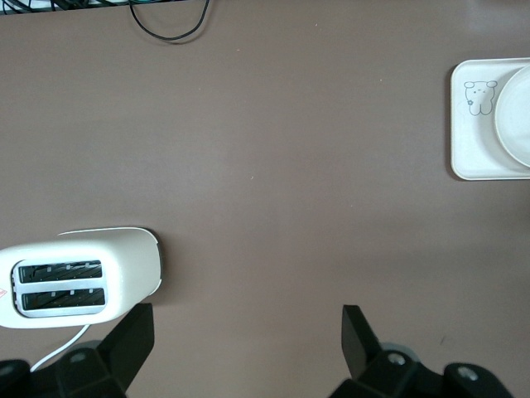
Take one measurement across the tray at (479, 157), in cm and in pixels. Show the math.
Physical size ≈ 22.1 cm
Opposite edges: (490, 60), (490, 179)
Size in pixels = 179 − 60 = 119 px
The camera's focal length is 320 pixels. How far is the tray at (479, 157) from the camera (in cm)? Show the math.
Distance from the camera = focal length × physical size ÷ size in pixels = 320 × 22.1 ÷ 119 = 59.4 cm
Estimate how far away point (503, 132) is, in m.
0.596
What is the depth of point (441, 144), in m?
0.603
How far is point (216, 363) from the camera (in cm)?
62.9
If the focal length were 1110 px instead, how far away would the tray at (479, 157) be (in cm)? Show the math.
Distance from the camera = focal length × physical size ÷ size in pixels = 1110 × 22.1 ÷ 119 = 206.1 cm
